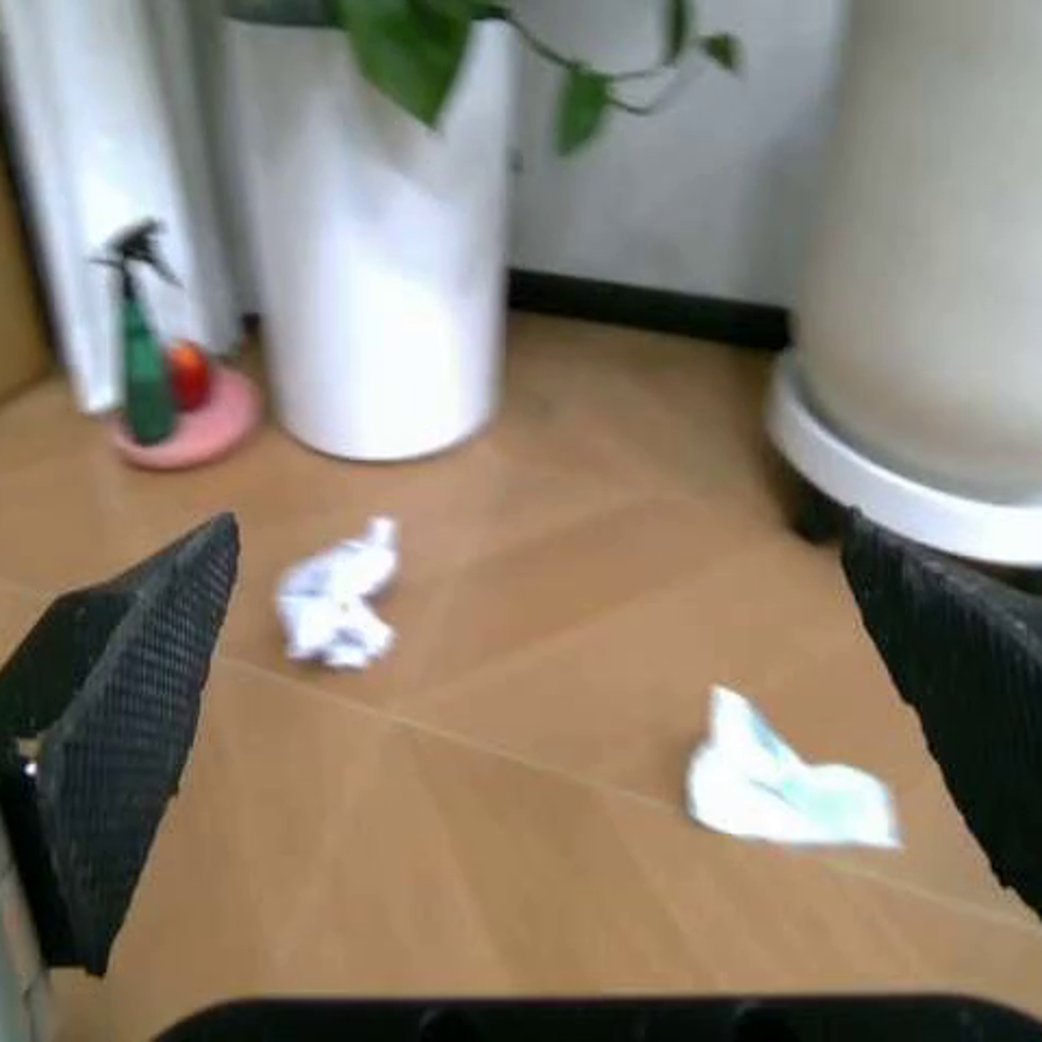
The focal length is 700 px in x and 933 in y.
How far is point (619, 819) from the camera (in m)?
0.60
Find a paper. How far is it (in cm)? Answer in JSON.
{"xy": [754, 791], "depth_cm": 57.9}
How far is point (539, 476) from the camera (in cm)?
95.8
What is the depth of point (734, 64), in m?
0.80
